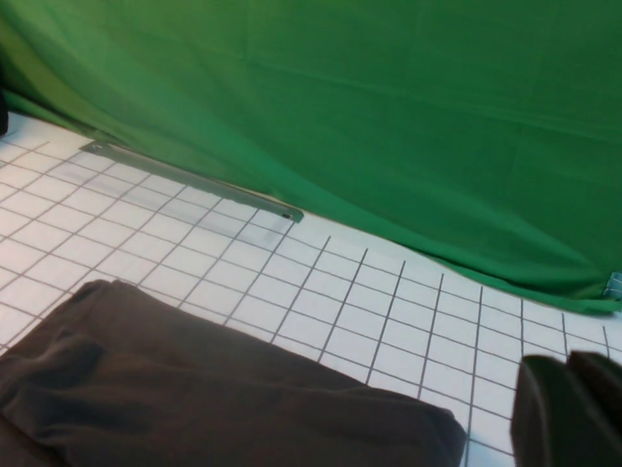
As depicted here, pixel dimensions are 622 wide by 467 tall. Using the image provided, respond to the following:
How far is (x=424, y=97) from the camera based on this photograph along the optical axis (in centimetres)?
64.1

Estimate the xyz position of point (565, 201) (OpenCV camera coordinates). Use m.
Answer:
(0.288, -0.036, 0.651)

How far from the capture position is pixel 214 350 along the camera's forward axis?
52.5 cm

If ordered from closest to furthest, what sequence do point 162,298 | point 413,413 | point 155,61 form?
1. point 413,413
2. point 162,298
3. point 155,61

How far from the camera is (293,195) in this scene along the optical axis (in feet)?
2.46

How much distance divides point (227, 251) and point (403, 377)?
0.810ft

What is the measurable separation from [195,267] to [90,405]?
237 millimetres

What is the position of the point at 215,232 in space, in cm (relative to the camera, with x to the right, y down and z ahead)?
(-11.1, -0.1, 69.6)

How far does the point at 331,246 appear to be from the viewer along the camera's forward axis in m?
0.72

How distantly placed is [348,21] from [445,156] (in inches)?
7.18

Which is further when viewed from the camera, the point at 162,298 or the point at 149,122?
the point at 149,122

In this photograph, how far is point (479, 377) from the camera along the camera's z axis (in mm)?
562

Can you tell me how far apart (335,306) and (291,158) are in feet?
0.68

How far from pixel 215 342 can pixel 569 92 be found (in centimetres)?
43.0

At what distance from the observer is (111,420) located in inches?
16.03

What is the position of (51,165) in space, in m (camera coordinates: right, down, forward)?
(-0.311, -0.081, 0.734)

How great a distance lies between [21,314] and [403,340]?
0.35 m

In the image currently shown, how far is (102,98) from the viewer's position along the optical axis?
768 mm

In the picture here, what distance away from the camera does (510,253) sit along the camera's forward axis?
69.9cm

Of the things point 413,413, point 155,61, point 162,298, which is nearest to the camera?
point 413,413

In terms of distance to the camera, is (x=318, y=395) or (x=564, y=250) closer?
(x=318, y=395)

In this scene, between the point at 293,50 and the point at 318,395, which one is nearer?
the point at 318,395

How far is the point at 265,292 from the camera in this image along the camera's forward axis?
61.8 cm
